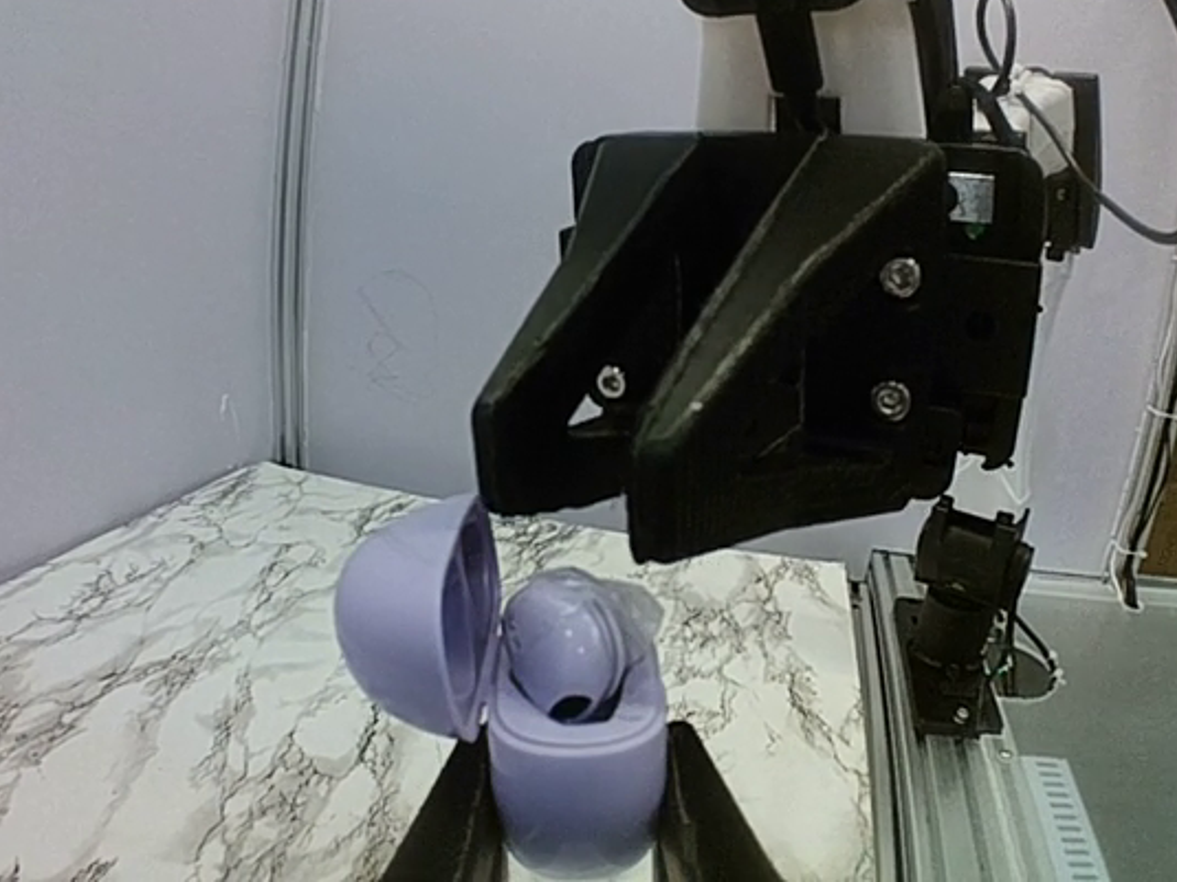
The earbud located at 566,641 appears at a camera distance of 3.0 inches.
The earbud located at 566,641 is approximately 0.5 inches in width.
